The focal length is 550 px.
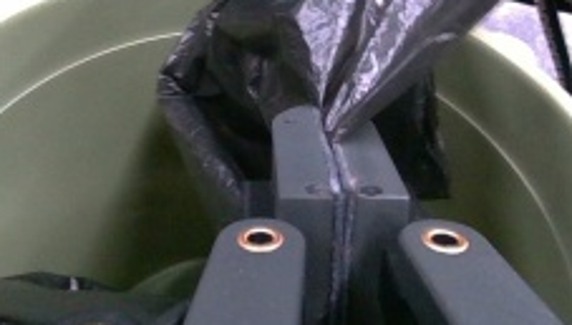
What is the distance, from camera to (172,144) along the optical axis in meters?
0.248

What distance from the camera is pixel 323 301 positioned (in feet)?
0.286

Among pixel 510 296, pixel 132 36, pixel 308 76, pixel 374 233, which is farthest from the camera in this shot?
pixel 132 36

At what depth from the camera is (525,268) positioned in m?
0.192

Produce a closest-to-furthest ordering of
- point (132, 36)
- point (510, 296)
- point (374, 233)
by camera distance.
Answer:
1. point (510, 296)
2. point (374, 233)
3. point (132, 36)

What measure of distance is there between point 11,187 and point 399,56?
151 mm

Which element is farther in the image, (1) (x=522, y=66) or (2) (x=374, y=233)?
(1) (x=522, y=66)

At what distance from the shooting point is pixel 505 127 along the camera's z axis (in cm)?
19.6

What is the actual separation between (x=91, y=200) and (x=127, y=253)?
0.043 meters

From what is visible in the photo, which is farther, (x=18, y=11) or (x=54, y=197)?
(x=54, y=197)

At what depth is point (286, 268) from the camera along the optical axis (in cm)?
6.7

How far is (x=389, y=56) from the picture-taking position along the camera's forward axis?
0.362 ft

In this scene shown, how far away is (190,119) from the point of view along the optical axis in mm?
159

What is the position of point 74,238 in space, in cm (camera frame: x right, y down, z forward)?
(-9.1, 3.2, 23.5)

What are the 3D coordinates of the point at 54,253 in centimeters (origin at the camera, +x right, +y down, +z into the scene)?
(-9.6, 3.7, 22.6)

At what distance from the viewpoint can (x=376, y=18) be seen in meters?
0.115

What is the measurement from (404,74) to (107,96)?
0.466 ft

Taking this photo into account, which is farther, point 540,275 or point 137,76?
point 137,76

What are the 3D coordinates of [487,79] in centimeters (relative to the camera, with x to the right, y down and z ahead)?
(7.2, -3.0, 19.6)

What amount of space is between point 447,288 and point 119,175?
19.9cm

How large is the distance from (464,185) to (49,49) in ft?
0.534

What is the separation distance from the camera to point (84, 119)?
21.4cm

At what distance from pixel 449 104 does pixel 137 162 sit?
135 millimetres
